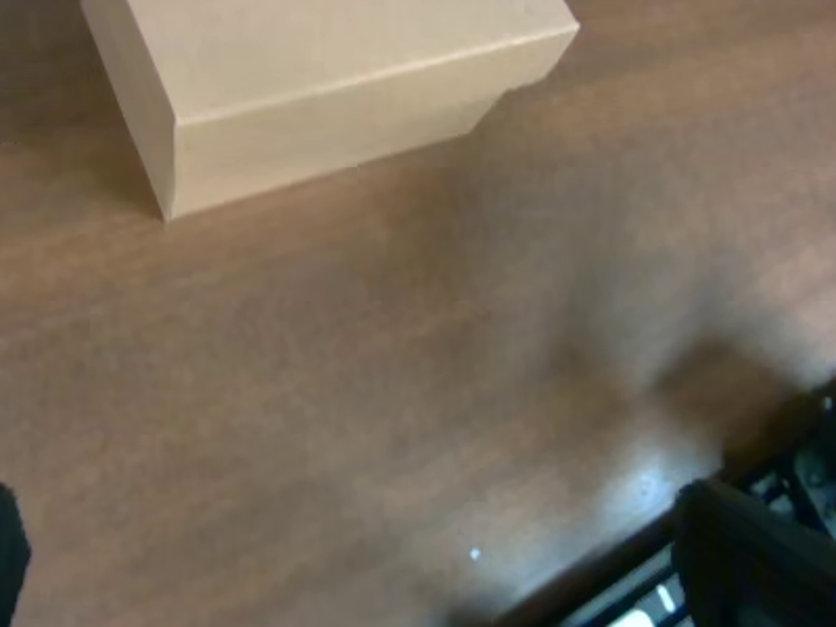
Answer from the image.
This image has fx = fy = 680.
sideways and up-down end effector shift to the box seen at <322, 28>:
1.4cm left, 4.1cm up
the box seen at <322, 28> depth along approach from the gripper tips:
22.7cm
